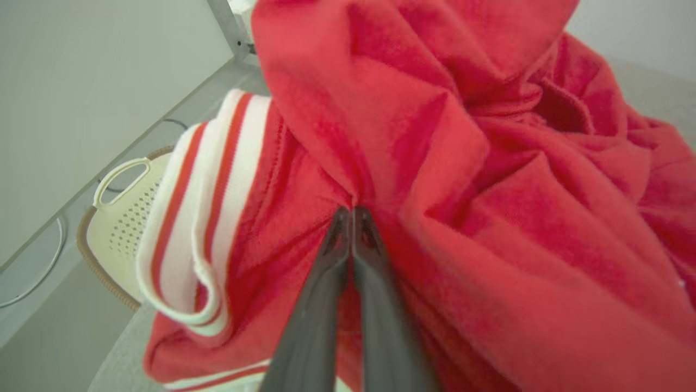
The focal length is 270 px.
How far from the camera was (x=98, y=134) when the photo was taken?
541 millimetres

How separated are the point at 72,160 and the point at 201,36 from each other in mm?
402

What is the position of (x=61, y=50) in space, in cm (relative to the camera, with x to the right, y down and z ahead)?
(-50.5, -24.4, 44.2)

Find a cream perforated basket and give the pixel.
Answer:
(122, 218)

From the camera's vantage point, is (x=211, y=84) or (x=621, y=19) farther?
(x=211, y=84)

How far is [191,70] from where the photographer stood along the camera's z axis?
67.0 centimetres

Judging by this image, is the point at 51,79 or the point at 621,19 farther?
the point at 51,79

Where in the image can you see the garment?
[435,163]

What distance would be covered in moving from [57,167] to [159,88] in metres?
0.262

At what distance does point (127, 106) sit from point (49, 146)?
16.1cm

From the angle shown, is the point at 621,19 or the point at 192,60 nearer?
the point at 621,19

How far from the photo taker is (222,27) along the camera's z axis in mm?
692

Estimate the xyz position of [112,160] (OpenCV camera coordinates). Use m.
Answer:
(-0.521, -0.061, 0.580)

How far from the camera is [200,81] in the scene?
704mm

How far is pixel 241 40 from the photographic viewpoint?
0.718m

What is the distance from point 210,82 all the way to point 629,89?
877mm

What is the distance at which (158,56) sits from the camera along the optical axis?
1.936 ft

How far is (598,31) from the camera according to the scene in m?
0.315

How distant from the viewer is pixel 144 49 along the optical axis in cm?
56.0
